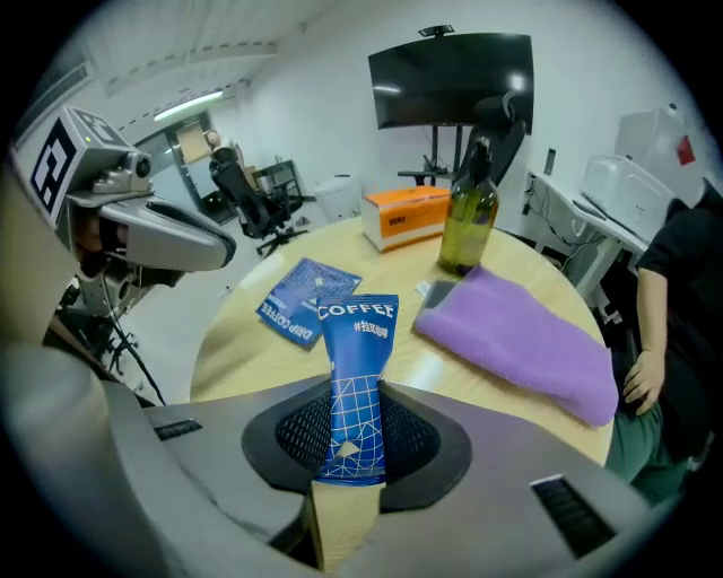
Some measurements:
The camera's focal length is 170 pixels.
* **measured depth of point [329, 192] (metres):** 1.86
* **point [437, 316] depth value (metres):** 0.17
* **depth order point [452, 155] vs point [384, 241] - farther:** point [452, 155]
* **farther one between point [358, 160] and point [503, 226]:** point [358, 160]
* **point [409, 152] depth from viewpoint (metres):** 1.63
